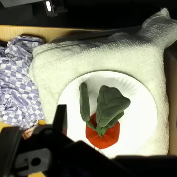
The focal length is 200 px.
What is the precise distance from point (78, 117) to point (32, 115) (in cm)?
20.2

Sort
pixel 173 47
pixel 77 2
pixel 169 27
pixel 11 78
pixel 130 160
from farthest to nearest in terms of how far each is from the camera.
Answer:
1. pixel 77 2
2. pixel 11 78
3. pixel 173 47
4. pixel 169 27
5. pixel 130 160

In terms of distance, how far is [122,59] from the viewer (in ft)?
1.359

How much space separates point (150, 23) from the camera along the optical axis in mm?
446

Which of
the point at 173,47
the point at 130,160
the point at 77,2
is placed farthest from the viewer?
the point at 77,2

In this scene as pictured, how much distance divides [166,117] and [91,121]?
173 millimetres

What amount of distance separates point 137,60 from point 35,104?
312 millimetres

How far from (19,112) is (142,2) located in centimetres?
82.3

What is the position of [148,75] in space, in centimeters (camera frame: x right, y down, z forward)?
(12.4, -2.8, 42.1)

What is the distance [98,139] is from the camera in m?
0.413

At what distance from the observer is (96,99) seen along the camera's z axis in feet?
1.513

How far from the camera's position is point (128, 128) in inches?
19.26

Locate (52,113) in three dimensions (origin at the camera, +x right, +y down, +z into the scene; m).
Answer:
(-0.085, 0.060, 0.488)

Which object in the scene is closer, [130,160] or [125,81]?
[130,160]

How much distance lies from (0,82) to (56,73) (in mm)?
198

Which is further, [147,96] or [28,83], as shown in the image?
[28,83]

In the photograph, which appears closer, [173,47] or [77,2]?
[173,47]

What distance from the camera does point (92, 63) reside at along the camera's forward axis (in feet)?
1.395

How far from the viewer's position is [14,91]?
21.59 inches

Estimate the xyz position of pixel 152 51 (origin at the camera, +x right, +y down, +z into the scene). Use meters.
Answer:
(0.126, -0.073, 0.402)

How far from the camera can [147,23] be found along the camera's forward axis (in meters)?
0.454

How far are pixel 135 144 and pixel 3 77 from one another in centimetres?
38.1

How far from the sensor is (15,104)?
608 millimetres
